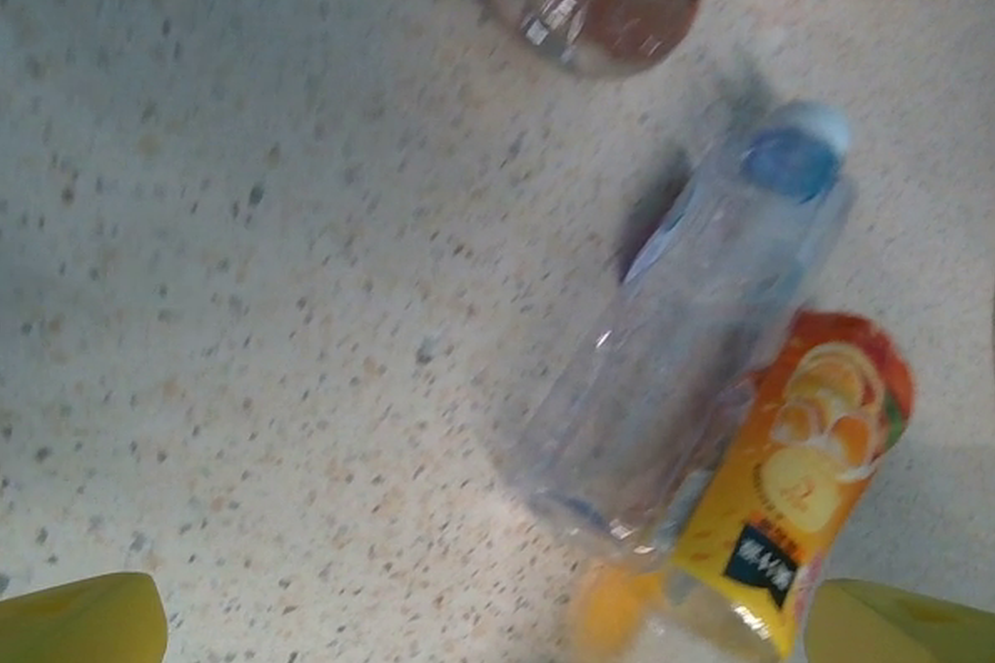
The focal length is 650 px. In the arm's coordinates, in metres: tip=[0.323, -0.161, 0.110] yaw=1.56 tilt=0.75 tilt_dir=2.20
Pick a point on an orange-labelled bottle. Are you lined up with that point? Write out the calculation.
Orange-labelled bottle: pixel (792, 473)
Going straight down, the gripper lands at: (268, 485)
Error right in the image ≈ 0.156 m
Error up in the image ≈ -0.006 m
Image right, in the arm's axes = (cos(yaw), sin(yaw)) = (cos(1.56), sin(1.56)) = (0.011, 1.000)
Image up, in the arm's axes = (-sin(yaw), cos(yaw)) = (-1.000, 0.011)
Move = error right × image right + error up × image up = 0.156 × (0.011, 1.000) + (-0.006) × (-1.000, 0.011) = (0.008, 0.156) m
New position = tip + move = (0.323, -0.161) + (0.008, 0.156) = (0.331, -0.005) m
Distance to move = √(0.008² + 0.156²) = 0.156 m
Lined up (within 0.02 m)? 0.156 ≥ 0.02, so no
